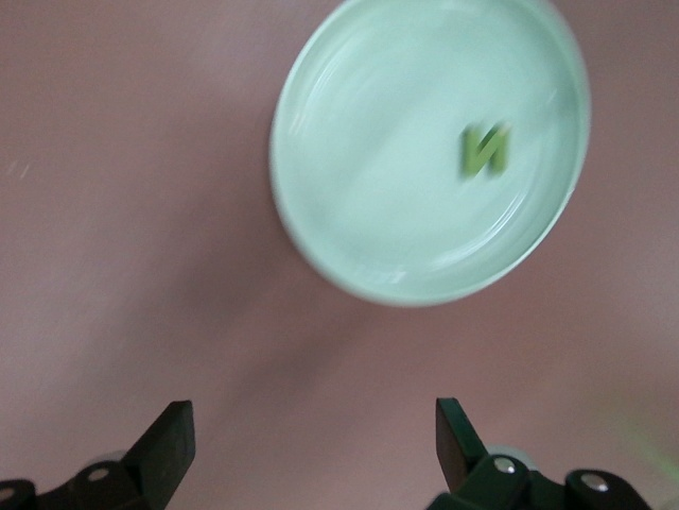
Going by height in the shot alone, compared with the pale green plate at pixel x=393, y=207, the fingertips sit lower.
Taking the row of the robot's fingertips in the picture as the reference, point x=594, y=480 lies below it.
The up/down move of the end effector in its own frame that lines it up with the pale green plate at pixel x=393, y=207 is 7.9 centimeters up.
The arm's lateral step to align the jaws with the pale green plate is 4.6 centimeters right.
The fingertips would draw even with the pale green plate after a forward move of 12.2 centimeters.
